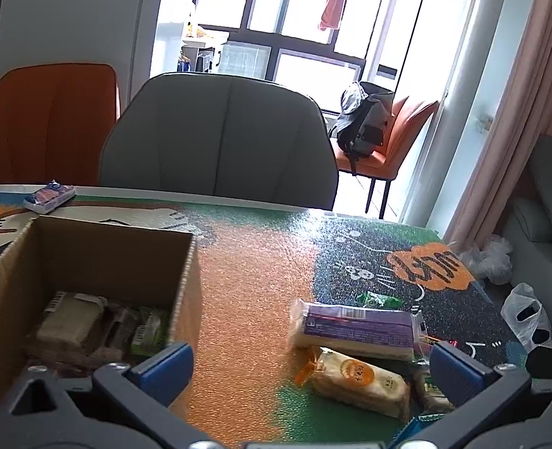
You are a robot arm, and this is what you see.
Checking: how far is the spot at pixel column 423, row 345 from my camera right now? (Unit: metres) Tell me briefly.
0.325 m.

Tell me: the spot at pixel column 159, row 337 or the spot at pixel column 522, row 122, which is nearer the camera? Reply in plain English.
The spot at pixel column 159, row 337, by the look of it.

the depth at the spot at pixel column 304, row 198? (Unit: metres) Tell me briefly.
Approximately 0.723 m.

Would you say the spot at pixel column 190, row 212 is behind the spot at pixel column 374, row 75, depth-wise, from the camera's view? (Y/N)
N

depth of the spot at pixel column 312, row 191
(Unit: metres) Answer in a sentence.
The camera is 0.719 m from the spot at pixel column 312, row 191.

